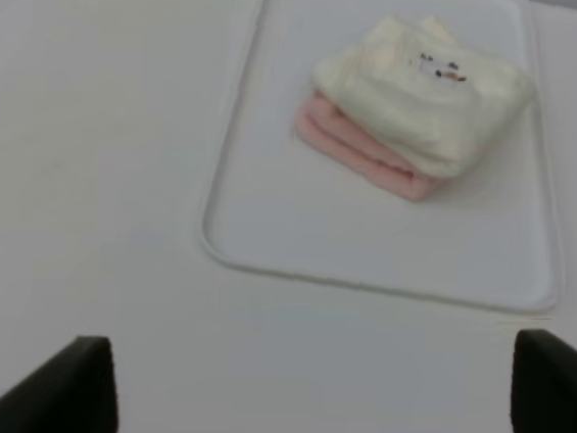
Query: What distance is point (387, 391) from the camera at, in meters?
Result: 0.401
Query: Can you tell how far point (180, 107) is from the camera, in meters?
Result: 0.506
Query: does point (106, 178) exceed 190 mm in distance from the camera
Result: Yes
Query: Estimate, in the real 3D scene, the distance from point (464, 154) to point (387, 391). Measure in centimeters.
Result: 16.4
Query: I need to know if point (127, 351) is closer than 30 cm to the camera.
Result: No
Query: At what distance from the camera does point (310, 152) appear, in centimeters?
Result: 49.4
